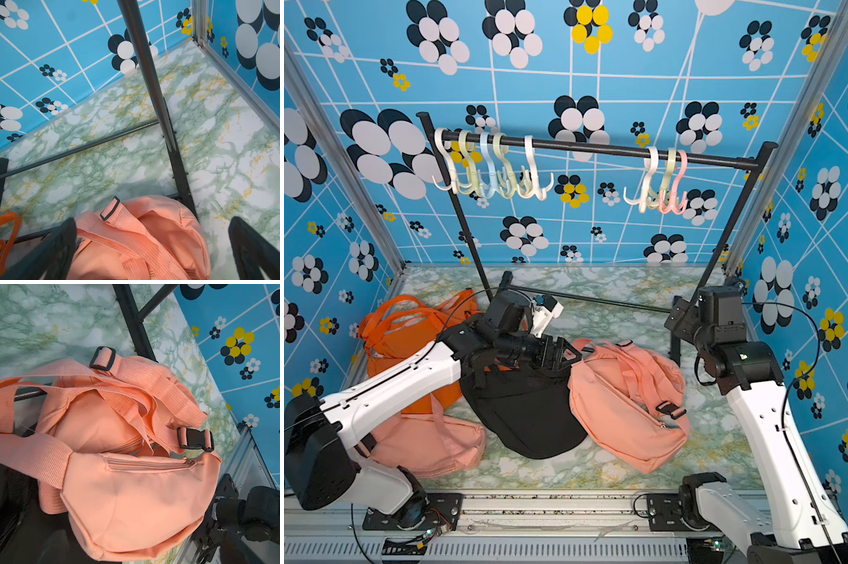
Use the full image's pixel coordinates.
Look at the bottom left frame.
How far sideways must you move the gripper to be aligned with the black buckle at <195, 439>? I need it in centimeters. Digits only. Count right as positive.
=> +9.5
Where along the depth axis is the black buckle at <195, 439>, counting from the camera? I need it in centimeters. Digits only.
=> 32.9
